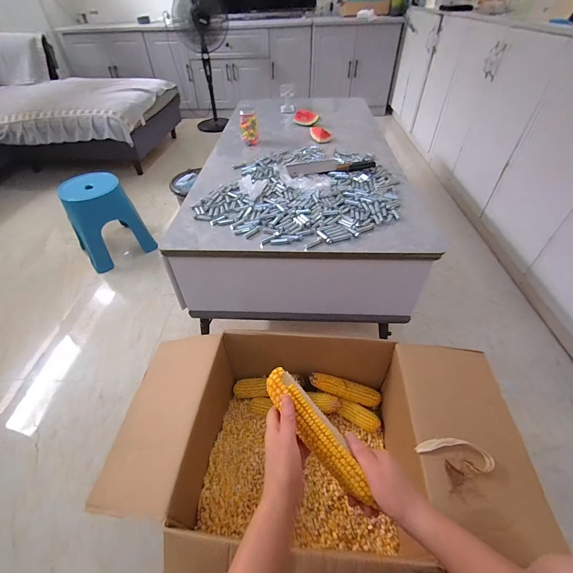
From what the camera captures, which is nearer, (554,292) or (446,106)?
(554,292)

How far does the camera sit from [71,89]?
1998 mm

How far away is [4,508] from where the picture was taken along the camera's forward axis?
762mm

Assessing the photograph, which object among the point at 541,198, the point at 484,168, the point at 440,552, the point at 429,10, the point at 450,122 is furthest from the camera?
the point at 429,10

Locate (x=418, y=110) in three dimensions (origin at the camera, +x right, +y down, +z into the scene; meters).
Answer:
(0.933, -1.258, 2.136)

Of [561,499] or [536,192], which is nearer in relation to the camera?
[561,499]

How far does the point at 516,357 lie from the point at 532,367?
56mm

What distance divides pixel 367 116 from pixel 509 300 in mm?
1020

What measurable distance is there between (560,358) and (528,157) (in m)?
0.780

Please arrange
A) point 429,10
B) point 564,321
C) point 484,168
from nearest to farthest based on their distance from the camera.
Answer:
point 564,321
point 484,168
point 429,10

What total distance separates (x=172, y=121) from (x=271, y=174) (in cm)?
190.0

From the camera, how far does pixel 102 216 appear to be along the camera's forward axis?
134.1 centimetres

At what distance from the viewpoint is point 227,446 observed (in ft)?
2.581

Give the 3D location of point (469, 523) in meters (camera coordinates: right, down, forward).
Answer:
(0.298, 0.387, 0.499)

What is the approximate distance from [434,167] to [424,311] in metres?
1.295

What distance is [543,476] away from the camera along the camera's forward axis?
0.796 m

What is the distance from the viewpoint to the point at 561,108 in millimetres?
1031

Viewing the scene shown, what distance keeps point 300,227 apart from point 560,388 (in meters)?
0.988

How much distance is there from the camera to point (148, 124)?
6.734 ft

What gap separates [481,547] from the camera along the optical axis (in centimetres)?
30.9

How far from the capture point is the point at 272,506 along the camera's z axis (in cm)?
32.0

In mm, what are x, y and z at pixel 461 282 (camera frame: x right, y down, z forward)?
(803, -22, 1395)

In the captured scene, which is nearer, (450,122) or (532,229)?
(532,229)
